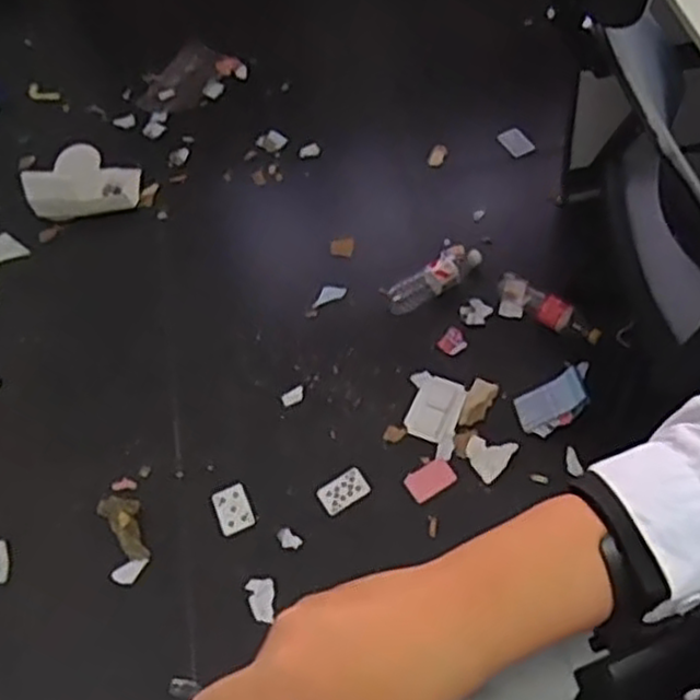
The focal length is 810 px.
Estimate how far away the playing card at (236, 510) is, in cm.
143.5
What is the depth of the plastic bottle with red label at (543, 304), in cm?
160.6
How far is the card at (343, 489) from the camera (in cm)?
145.1
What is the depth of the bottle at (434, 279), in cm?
165.1
